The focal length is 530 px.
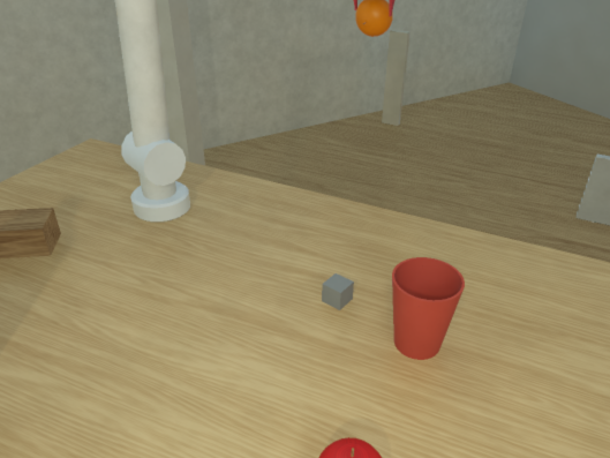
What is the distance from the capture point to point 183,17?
233.0cm

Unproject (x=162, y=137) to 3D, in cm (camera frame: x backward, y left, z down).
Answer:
(-88.2, 23.0, -14.7)

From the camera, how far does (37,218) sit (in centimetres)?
85.2

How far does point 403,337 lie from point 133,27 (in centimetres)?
57.6

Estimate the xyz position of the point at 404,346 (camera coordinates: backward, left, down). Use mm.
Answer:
(-662, -126, 148)

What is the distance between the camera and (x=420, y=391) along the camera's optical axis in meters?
0.623

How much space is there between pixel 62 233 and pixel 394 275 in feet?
1.895

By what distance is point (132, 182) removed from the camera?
3.471 ft

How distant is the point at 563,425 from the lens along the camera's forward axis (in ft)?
1.907

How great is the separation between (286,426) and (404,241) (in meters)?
0.409

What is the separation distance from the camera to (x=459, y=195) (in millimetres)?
2841

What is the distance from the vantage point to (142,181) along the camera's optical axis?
0.922 m

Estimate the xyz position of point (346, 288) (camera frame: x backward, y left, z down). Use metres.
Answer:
(-0.737, -0.059, 0.084)

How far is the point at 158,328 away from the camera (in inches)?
28.16

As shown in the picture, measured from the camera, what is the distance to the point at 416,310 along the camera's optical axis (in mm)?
612
